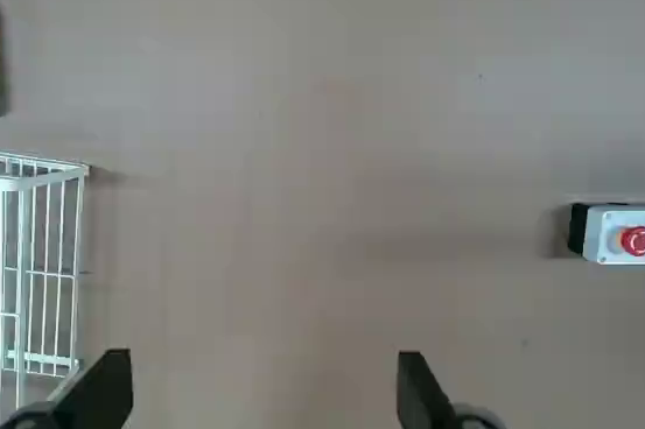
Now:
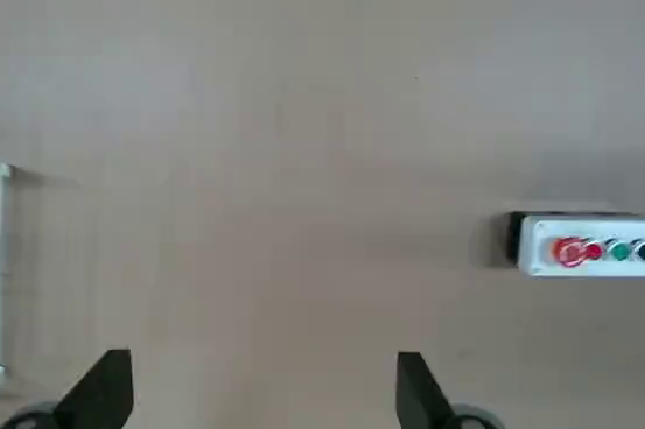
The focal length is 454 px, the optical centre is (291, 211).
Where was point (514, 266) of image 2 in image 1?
[580, 255]
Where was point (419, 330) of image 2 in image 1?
[483, 320]
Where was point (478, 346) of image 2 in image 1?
[541, 335]
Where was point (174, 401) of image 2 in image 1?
[245, 392]
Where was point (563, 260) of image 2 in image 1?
[632, 249]
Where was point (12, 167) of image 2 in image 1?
[91, 167]
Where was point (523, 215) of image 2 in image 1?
[587, 206]
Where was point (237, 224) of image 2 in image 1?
[308, 219]
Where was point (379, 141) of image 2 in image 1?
[446, 137]
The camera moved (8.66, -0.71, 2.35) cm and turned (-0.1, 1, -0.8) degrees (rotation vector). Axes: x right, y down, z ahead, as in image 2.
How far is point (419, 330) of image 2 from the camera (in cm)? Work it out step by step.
Same point in image 1: (483, 320)
Lens distortion: small
With the camera's turn undone = (483, 320) rotated by (0.1, -1, 0.8) degrees = (472, 321)
Disparity in x = 472 - 419 = 53 px
Pixels from centre = 472 - 291 = 181 px
Depth = (focal length × move right - pixels from centre × move ahead) / disparity = (454 × 8.66 - 181 × 2.35) / 53 = (3931.64 - 425.35) / 53 = 3506.29 / 53 = 66.2 cm
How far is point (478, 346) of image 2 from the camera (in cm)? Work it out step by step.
Same point in image 1: (541, 335)
Lens distortion: small
With the camera's turn undone = (541, 335) rotated by (0.1, -1, 0.8) degrees = (529, 336)
Disparity in x = 529 - 478 = 51 px
Pixels from centre = 529 - 291 = 238 px
Depth = (focal length × move right - pixels from centre × move ahead) / disparity = (454 × 8.66 - 238 × 2.35) / 51 = (3931.64 - 559.3) / 51 = 3372.34 / 51 = 66.1 cm
